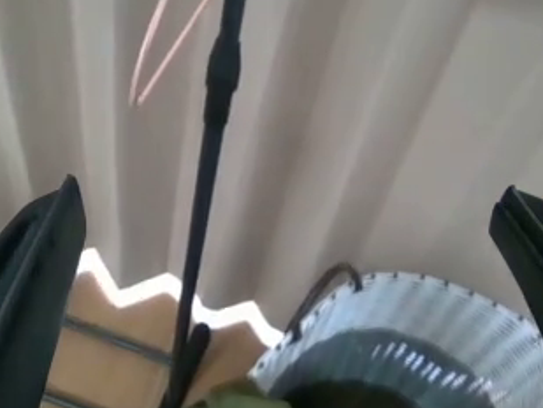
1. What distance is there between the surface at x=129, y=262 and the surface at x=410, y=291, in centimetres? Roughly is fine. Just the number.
58
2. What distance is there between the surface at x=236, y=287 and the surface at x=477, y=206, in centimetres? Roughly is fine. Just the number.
50
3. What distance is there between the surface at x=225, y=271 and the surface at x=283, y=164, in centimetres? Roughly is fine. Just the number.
32
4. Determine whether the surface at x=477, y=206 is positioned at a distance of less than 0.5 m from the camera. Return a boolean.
false
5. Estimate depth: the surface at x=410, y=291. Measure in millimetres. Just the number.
870
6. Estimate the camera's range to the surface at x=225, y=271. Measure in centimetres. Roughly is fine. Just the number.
113
